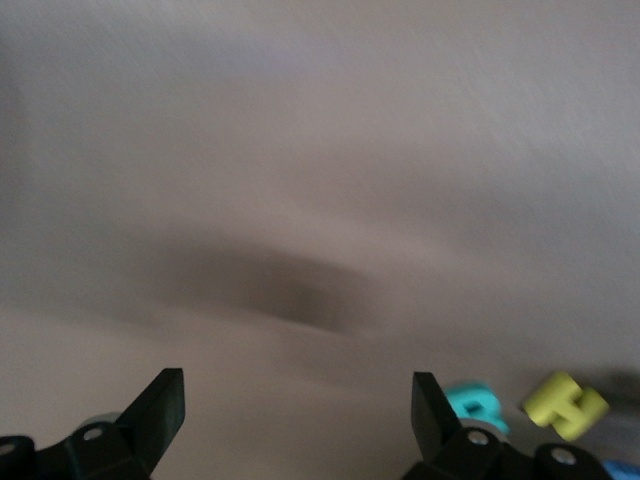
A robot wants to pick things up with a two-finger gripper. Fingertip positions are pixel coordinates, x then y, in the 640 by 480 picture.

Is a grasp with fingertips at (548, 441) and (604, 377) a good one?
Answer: Yes

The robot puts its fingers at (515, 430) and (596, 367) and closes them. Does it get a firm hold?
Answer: Yes

